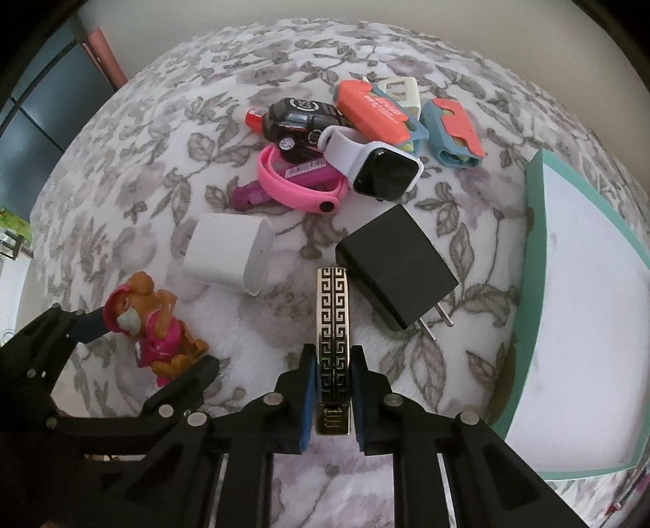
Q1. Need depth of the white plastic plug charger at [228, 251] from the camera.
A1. 4.8 inches.

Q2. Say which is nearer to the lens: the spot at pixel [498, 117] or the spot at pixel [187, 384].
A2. The spot at pixel [187, 384].

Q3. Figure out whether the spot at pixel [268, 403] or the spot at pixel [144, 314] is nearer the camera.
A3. The spot at pixel [268, 403].

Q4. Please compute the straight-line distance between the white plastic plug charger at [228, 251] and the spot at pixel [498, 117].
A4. 11.1 inches.

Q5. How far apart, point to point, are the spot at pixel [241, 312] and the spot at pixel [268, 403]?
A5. 3.0 inches.

